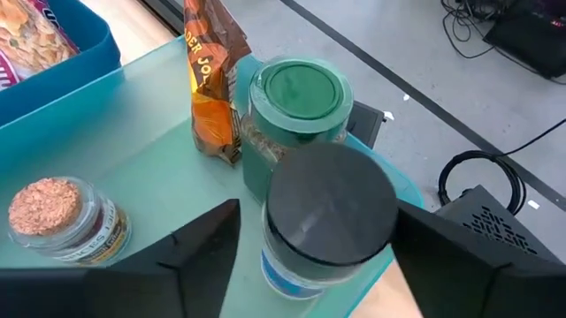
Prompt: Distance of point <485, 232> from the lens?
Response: Around 50.4 cm.

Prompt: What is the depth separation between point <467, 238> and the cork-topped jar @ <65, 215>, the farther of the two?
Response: Around 6.1 cm.

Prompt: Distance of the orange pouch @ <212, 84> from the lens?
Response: Around 13.6 cm.

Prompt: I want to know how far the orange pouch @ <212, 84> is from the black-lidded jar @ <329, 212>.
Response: Around 8.8 cm.

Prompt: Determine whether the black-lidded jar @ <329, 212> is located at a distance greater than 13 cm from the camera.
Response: No.

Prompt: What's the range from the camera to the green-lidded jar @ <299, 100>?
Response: Around 11.6 cm.

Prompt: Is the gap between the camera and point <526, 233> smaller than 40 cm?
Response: No.

